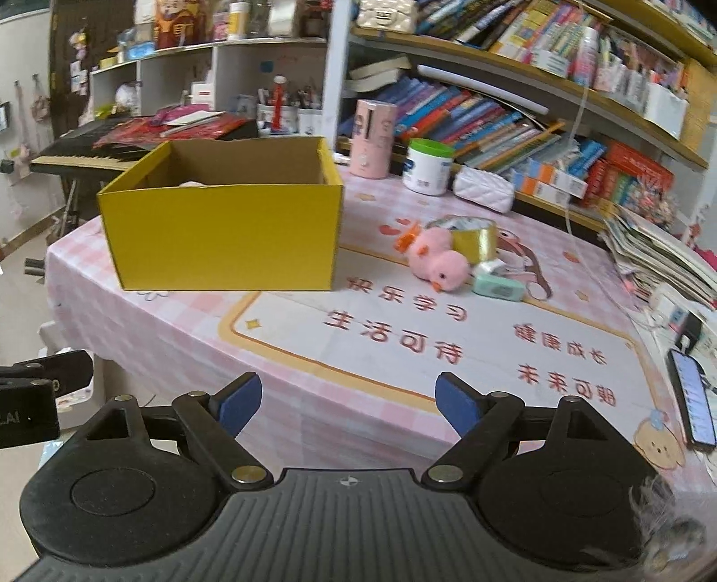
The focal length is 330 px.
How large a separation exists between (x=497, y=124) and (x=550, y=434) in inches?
31.27

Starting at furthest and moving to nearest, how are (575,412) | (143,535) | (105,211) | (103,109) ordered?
1. (103,109)
2. (105,211)
3. (575,412)
4. (143,535)

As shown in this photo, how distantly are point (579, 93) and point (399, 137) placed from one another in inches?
18.28

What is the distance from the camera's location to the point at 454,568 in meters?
0.034

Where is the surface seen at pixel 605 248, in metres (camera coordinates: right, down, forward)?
(0.615, -0.117, 0.614)

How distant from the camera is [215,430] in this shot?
0.232ft

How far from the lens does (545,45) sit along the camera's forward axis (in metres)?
0.488

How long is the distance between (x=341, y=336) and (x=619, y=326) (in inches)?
16.60

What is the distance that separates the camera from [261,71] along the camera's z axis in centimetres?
94.7

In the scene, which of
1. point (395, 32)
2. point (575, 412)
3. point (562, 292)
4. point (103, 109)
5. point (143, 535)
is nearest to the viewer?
point (143, 535)

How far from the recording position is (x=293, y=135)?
90.9cm

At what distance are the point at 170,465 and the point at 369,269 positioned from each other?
363mm

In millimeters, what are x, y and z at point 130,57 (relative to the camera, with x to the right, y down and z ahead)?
(-840, -935, 838)

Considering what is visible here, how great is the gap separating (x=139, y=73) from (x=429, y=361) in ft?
4.361

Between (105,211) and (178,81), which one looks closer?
(105,211)

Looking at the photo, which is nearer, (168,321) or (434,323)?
(168,321)

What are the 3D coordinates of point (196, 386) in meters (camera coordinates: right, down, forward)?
(-0.164, 0.098, 0.334)

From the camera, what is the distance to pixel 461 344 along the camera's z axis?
322mm

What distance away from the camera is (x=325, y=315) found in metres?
0.333

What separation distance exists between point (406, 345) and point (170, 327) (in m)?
0.231

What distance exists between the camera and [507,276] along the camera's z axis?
17.30 inches

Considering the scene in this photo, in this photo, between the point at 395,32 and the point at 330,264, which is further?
the point at 395,32

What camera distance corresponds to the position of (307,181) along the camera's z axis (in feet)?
1.603
